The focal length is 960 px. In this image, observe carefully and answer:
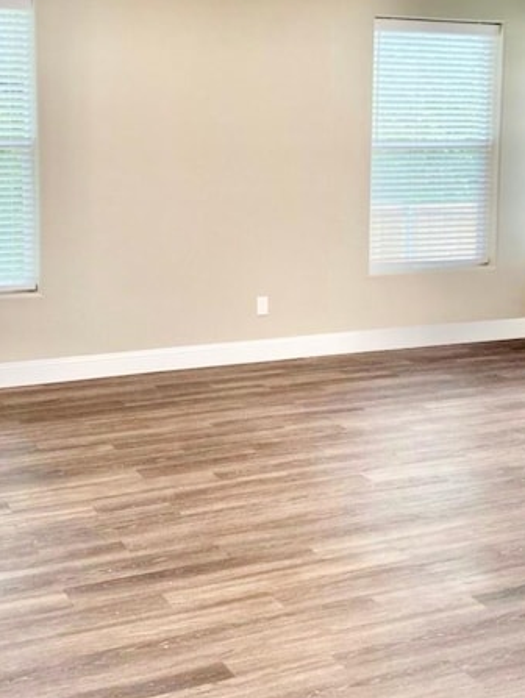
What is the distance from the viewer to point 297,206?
6.29 metres

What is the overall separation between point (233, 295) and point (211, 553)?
2.93 m

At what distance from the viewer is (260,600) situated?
3.14 metres

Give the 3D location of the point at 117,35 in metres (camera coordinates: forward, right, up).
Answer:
(5.57, -0.86, 1.87)

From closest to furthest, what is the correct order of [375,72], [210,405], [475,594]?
[475,594]
[210,405]
[375,72]

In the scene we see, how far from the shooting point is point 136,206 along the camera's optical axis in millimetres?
5818

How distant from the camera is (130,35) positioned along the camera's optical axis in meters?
5.61

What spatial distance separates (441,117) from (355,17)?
0.99 meters

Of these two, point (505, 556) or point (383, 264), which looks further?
point (383, 264)

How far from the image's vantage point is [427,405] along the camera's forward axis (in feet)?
17.8

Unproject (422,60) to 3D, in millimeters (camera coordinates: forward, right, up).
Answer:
(6579, 1124, 2019)

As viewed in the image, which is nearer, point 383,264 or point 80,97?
point 80,97

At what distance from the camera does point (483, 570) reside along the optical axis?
3384 mm

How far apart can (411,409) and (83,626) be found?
2.75m

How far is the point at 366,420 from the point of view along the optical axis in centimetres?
510

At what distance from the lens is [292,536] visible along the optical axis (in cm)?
364

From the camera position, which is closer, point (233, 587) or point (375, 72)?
point (233, 587)

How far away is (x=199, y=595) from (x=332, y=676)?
0.60 meters

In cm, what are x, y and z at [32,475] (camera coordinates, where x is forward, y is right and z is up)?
(425, -100, -54)

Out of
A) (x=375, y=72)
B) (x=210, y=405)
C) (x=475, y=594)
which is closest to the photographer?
(x=475, y=594)

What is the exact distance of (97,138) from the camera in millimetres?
5633

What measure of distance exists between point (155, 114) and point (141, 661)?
376 centimetres

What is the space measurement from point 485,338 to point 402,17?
241 centimetres
